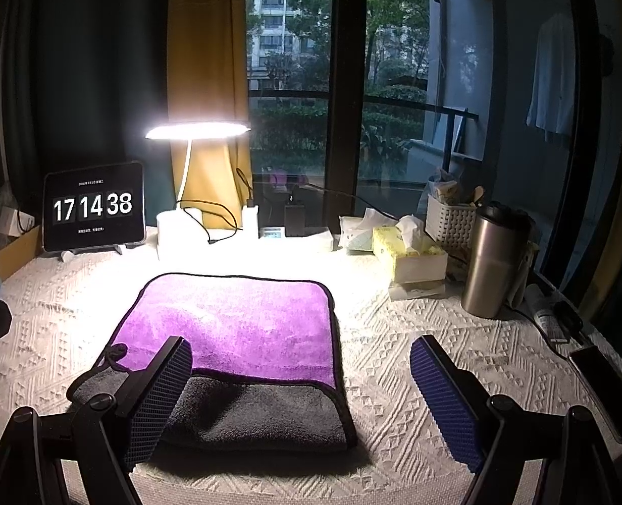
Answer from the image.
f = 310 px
<question>What's the distance to the towel seen at [235, 321] from the camera position, in m?</question>
<answer>0.395 meters</answer>
<question>How far into the scene is the spot at [460, 68], counting from the camera, in m?</question>
<answer>2.010 meters</answer>
<question>What distance is the spot at [175, 329] from the camera at, in m?</question>
<answer>0.368 meters</answer>
<question>I need to know: is the basket seen at [449, 225] nearer the camera than the spot at [383, 51] is?</question>
<answer>Yes</answer>
<question>distance camera the spot at [299, 71]
In m, please.</question>
<answer>0.694 meters</answer>
<question>i need the depth for the spot at [241, 101]
In m, please.</question>
<answer>0.525 meters</answer>
<question>Estimate how far from the lens the spot at [526, 205] is. In m, please.</question>
<answer>1.713 meters</answer>
<question>Not the pixel distance, the real one: how far is the basket seen at [449, 225] from the spot at [460, 68], in m?</question>
<answer>2.273 meters</answer>
